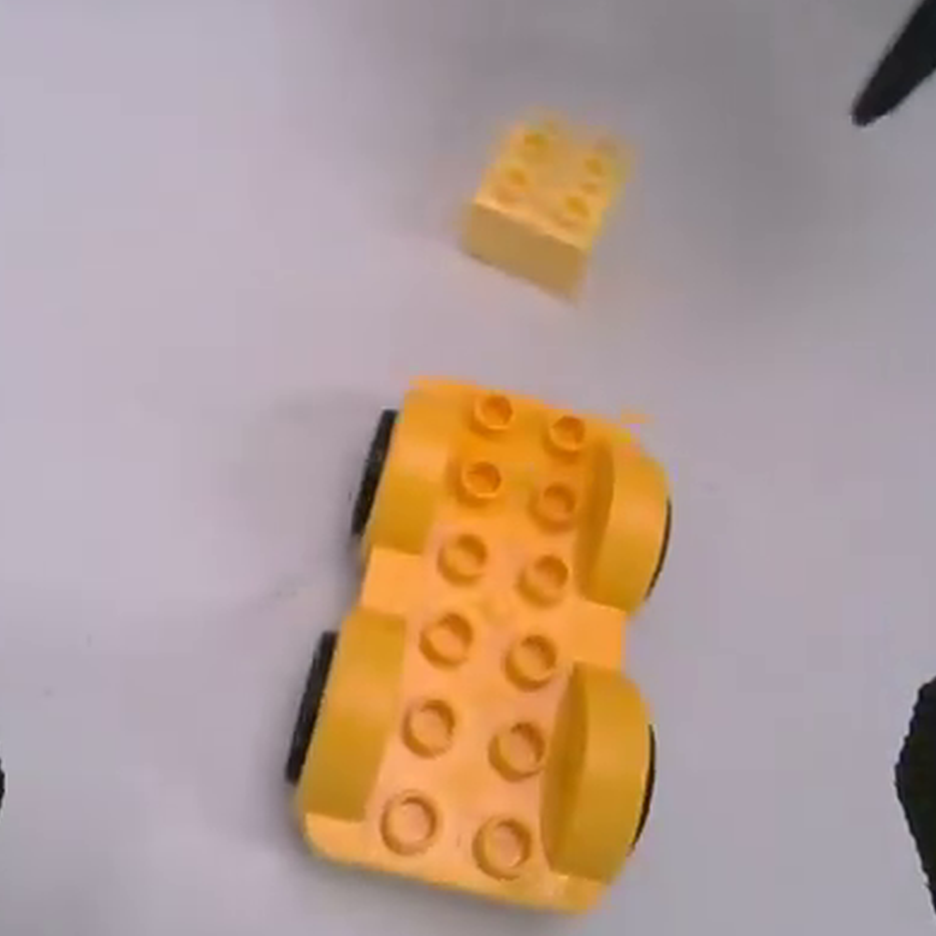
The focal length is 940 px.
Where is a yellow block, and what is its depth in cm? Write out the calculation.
Position in the image: (480, 759)
Opposite edges: (447, 886), (570, 413)
Apparent size = sqrt((570 - 447)**2 + (886 - 413)**2) = 489 px
Real size ~ 9.3 cm
Distance = focal length * real size / apparent size = 940 * 9.3 / 489 = 17.9 cm
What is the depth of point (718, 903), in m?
0.177
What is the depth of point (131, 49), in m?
0.261
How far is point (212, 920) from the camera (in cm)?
15.9
